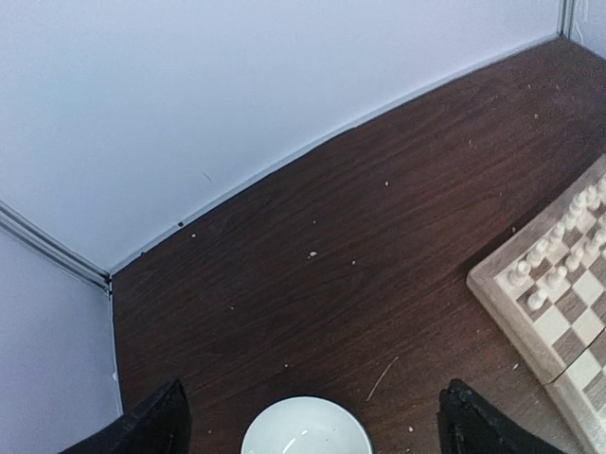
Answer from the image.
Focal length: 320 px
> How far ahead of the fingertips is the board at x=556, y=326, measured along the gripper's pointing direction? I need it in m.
0.120m
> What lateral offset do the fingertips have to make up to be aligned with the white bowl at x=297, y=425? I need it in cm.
left: 1.5cm
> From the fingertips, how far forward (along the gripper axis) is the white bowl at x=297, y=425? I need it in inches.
4.2in
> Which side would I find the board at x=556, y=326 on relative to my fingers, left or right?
right
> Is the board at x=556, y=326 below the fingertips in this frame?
no
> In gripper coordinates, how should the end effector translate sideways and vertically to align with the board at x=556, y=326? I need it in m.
right: 0.234m; down: 0.091m
